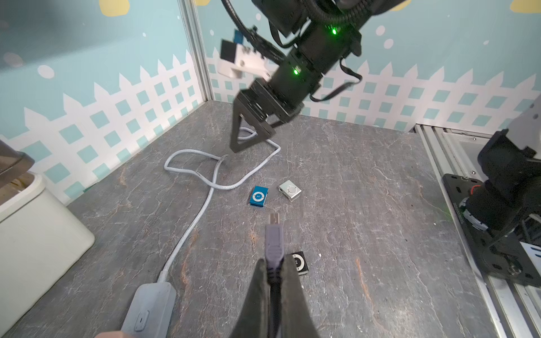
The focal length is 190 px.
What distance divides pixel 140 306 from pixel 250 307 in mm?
253

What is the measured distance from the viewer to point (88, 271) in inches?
11.18

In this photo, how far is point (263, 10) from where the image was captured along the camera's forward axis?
213mm

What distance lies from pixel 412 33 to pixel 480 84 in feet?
0.70

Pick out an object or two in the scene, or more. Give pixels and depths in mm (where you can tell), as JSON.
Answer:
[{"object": "grey power strip", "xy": [149, 310], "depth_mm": 227}, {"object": "USB cable", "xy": [274, 238]}]

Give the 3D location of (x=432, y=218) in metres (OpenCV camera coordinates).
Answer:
(0.290, 0.094, 0.344)

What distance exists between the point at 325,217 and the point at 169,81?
592mm

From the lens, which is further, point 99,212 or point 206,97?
point 206,97

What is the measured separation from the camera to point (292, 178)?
0.42 m

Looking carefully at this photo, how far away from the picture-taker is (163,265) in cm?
29.0

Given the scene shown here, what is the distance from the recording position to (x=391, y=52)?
1.612ft

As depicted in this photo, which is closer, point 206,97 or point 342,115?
point 342,115

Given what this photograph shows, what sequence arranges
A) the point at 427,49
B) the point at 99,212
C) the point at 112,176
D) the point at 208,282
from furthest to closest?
the point at 427,49 → the point at 112,176 → the point at 99,212 → the point at 208,282

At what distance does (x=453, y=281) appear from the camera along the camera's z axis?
0.27m

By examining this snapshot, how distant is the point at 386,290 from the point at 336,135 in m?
0.37

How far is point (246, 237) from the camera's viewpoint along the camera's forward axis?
1.056 ft

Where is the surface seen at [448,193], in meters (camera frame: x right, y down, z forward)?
(0.355, 0.058, 0.384)

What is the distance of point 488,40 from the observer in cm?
42.1
